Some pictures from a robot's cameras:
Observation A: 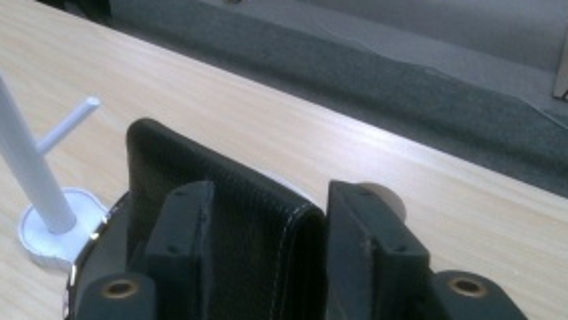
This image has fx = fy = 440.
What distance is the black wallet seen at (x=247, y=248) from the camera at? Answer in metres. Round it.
0.12
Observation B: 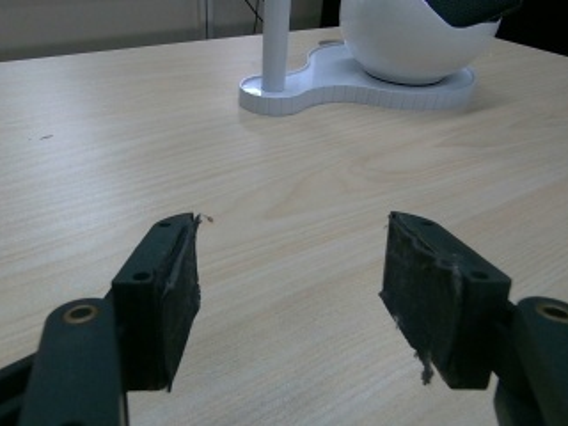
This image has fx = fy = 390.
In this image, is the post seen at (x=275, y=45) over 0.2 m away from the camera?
Yes
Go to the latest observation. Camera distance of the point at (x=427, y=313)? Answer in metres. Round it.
0.08
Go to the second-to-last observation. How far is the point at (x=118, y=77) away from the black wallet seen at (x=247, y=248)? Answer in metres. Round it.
0.36
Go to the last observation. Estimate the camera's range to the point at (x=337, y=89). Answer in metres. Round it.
0.34
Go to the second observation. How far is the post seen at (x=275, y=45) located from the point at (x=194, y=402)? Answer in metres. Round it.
0.26
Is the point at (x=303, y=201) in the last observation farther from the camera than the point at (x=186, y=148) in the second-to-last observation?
Yes
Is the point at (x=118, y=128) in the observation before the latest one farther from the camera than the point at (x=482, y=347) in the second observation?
Yes
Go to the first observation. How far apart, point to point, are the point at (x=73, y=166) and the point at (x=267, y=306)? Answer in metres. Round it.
0.28
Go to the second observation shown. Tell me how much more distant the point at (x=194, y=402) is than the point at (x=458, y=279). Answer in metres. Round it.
0.06
